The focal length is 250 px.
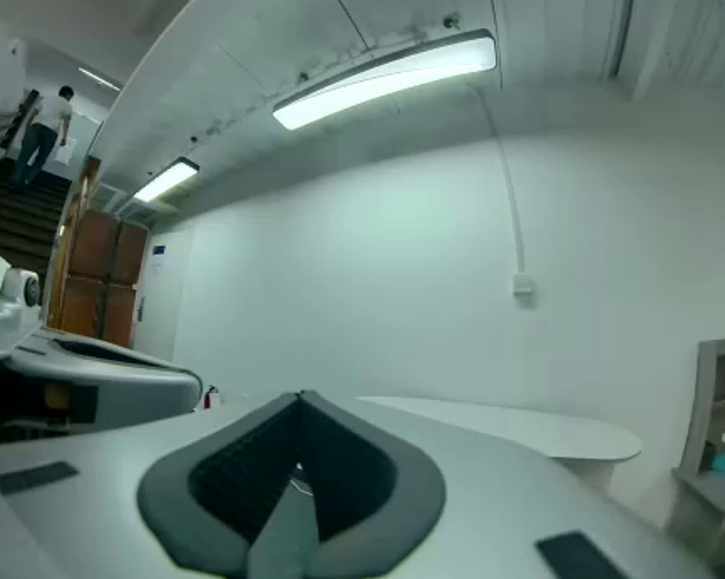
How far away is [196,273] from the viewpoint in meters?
2.318

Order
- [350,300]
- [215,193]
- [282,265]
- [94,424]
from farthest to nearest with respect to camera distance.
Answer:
[215,193], [282,265], [350,300], [94,424]

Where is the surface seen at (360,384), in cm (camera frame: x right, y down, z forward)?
(0.2, 54.2, 142.1)

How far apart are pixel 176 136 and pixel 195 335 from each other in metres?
1.963

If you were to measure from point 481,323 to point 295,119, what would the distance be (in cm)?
148.1

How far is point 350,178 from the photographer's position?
166.6 cm

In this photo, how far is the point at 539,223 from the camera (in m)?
1.159

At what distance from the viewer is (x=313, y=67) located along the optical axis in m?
1.203

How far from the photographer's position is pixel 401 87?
3.407 feet

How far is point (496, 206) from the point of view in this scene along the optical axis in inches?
49.55

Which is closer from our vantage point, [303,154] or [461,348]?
[461,348]

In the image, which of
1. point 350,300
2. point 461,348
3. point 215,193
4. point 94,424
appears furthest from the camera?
point 215,193

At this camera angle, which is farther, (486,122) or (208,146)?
(208,146)

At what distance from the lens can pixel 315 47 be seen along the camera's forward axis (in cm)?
106.7

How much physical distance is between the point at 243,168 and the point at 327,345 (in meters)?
2.055

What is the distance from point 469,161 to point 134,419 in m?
1.659

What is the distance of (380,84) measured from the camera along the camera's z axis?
40.20 inches

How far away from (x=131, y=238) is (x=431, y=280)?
1293 mm

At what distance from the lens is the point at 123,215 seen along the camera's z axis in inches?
109.38

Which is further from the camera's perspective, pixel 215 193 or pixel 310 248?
pixel 215 193

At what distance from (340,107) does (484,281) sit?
45.95 inches

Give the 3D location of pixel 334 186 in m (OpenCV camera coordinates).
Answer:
(-0.186, -0.740, 1.718)

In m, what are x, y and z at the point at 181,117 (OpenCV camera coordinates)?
(-1.407, -1.414, 1.440)
